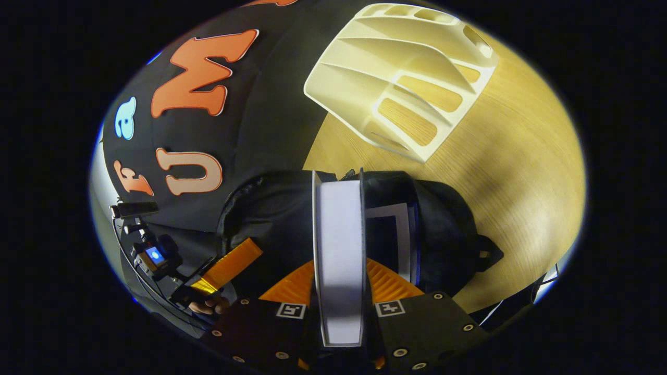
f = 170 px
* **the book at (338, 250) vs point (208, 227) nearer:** book at (338, 250)
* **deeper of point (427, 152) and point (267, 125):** point (267, 125)
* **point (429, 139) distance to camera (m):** 0.236
